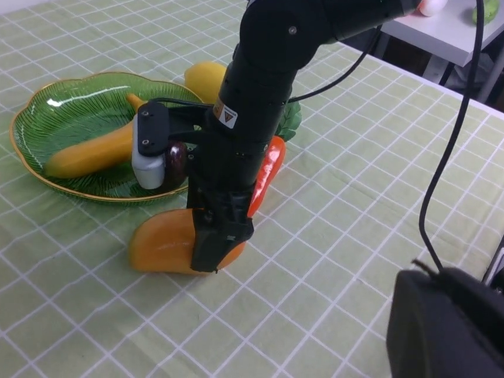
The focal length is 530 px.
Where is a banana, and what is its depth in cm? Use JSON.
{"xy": [91, 152], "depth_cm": 58.1}
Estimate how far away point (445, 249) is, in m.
0.590
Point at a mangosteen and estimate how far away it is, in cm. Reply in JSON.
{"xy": [176, 162], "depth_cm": 44.6}
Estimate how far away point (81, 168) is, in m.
0.576
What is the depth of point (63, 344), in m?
0.453
